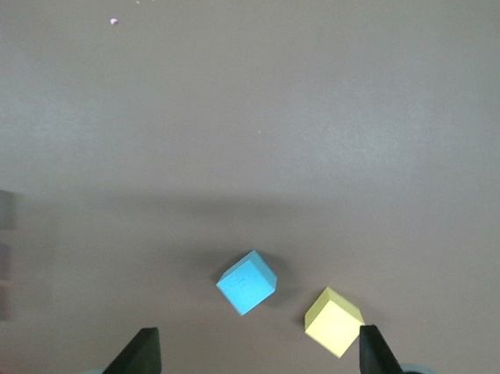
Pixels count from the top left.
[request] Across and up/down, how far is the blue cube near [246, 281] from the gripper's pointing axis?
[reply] 3.8 cm to the left / 8.1 cm down.
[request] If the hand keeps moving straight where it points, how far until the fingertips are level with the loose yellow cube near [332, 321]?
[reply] 29.7 cm.
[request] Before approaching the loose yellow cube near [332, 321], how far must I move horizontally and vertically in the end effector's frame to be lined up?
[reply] 8.4 cm to the right / 13.6 cm down.
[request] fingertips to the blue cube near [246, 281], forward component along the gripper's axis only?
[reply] 30.6 cm.
